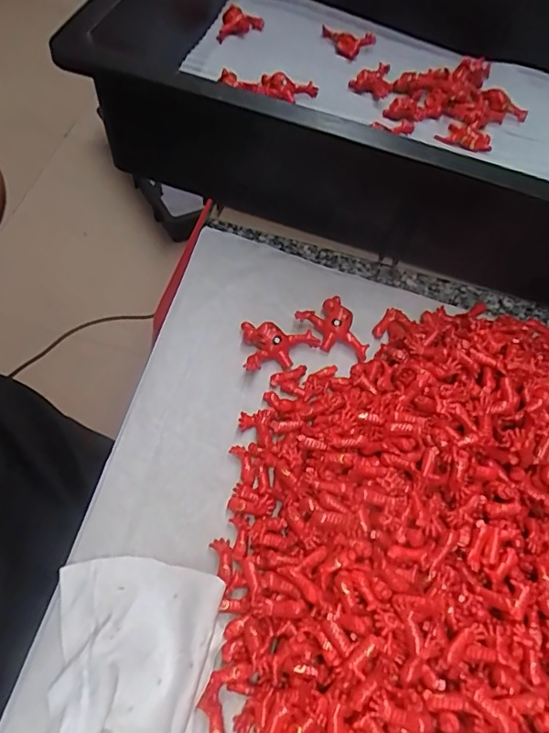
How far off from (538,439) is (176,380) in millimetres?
197

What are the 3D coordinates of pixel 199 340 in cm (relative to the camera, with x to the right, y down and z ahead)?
(-4.6, -1.6, 32.5)

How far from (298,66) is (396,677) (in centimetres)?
45.8

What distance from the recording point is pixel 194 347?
1.057 ft

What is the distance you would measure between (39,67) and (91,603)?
1.571 metres

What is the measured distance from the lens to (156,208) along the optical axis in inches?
51.54

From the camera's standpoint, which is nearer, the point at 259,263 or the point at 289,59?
the point at 259,263

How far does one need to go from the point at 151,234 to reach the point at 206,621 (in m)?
1.249

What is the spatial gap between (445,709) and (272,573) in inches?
3.41

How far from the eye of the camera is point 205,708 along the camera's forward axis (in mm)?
224

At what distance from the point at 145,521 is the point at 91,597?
0.041 m

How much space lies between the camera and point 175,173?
0.353 m

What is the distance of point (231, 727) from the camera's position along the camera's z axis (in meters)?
0.227

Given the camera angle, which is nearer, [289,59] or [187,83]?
[187,83]

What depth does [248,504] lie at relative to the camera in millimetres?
270

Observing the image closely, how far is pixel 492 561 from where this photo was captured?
0.248m

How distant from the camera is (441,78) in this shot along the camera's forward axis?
44.1 centimetres

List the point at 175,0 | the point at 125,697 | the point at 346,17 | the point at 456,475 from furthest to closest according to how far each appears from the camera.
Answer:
the point at 346,17, the point at 175,0, the point at 456,475, the point at 125,697

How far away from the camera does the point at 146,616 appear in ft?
0.785

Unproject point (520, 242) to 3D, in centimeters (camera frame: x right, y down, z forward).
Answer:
(14.4, -7.2, 31.1)

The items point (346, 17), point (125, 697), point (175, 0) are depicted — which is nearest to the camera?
point (125, 697)

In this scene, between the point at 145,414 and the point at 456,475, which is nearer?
the point at 456,475

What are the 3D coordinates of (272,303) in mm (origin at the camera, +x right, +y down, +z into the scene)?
(-1, -41, 344)
